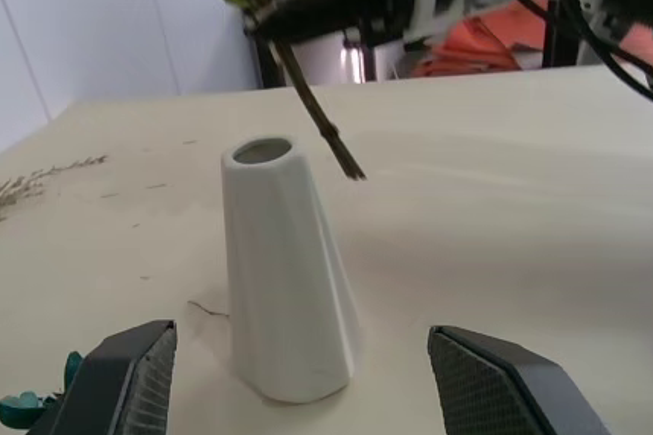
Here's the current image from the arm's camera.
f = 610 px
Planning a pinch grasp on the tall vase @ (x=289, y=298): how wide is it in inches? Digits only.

2.3

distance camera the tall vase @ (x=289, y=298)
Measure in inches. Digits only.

11.8

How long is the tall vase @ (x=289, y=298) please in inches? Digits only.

5.4

